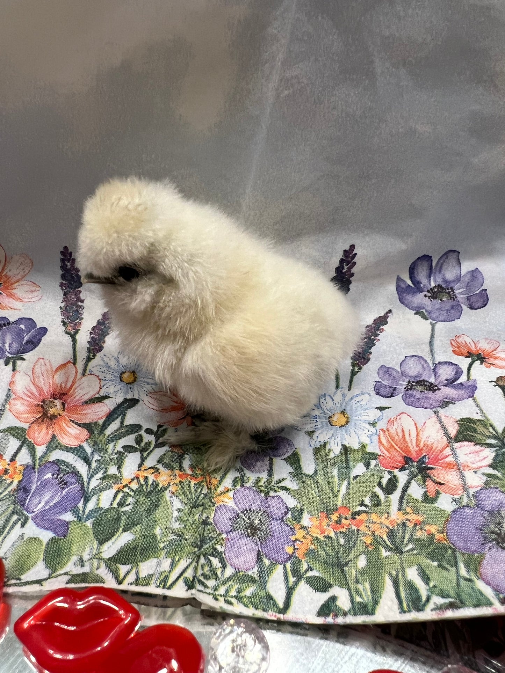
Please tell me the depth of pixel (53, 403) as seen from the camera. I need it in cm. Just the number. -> 20.5
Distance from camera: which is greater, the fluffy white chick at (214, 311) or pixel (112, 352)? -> pixel (112, 352)
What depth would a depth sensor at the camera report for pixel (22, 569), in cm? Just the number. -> 16.9
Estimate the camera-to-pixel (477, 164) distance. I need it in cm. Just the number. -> 21.5
